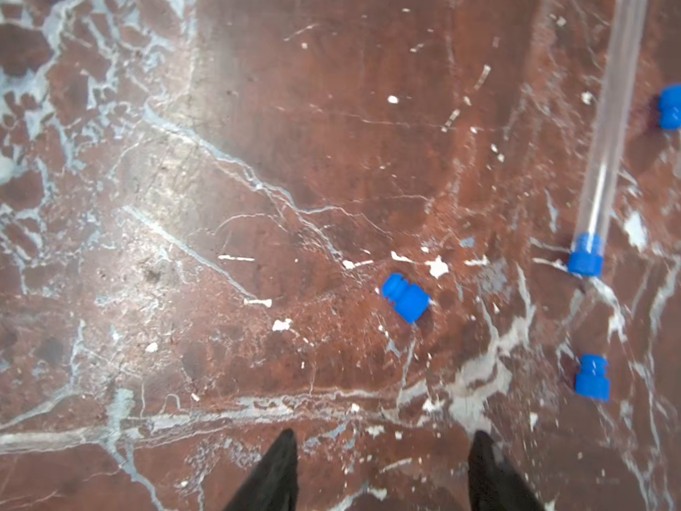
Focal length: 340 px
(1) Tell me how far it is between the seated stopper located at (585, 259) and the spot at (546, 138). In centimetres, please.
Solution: 6.5 centimetres.
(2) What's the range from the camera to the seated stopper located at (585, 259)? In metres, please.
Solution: 0.165 metres.
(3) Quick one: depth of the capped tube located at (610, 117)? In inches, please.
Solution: 7.0 inches.
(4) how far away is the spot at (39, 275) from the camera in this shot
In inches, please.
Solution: 6.3 inches.
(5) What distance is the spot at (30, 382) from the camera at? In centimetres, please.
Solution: 15.9 centimetres.
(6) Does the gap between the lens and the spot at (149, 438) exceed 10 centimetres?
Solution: Yes.
